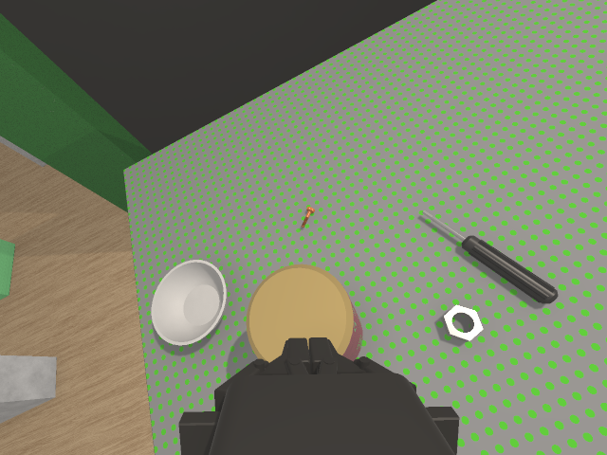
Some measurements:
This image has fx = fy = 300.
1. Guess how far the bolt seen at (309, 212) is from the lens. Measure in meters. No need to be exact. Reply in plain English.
Around 0.34 m.
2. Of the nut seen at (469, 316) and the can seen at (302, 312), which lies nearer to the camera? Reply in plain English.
The can is closer to the camera.
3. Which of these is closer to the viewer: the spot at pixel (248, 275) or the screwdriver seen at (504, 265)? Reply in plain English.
The nearer one is the screwdriver seen at (504, 265).
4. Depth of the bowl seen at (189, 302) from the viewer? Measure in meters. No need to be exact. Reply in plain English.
Depth: 0.33 m.
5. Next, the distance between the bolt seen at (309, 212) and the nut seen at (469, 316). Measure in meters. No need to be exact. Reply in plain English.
Approximately 0.18 m.
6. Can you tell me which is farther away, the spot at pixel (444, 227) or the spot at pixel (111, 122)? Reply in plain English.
It's the spot at pixel (111, 122).
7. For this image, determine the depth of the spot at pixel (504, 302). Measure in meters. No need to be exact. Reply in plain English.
0.27 m.
